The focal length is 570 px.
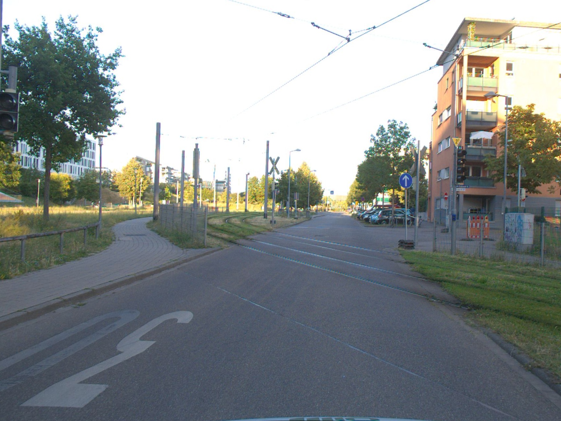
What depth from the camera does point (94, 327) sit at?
7.20m

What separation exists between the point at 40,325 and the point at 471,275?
8.66 metres

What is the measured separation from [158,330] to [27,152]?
78.2 feet

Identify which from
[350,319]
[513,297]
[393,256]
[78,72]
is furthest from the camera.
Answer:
[78,72]

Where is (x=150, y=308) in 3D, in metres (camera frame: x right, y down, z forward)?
(-1.94, 1.39, 8.59)

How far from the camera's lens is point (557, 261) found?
15.1m

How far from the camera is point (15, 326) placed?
7.29 metres

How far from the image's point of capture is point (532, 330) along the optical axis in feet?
22.2

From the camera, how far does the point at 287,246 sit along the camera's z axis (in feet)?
71.5

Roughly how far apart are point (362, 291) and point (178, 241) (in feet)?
37.7

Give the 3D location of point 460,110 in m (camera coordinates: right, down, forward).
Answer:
(16.15, -8.54, 49.97)

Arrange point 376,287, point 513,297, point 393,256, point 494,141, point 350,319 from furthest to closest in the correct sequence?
point 494,141 → point 393,256 → point 376,287 → point 513,297 → point 350,319

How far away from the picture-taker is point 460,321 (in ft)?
24.9

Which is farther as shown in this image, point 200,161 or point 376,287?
point 200,161

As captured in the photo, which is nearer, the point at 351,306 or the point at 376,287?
the point at 351,306

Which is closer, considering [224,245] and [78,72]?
[224,245]

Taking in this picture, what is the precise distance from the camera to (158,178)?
37.9 meters

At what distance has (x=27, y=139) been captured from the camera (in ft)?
89.3

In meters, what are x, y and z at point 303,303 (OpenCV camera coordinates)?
(0.37, 1.40, 8.93)

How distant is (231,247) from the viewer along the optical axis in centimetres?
1997

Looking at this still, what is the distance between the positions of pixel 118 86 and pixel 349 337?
27208 millimetres

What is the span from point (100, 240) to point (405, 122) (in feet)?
122

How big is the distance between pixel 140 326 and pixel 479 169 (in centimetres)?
4943
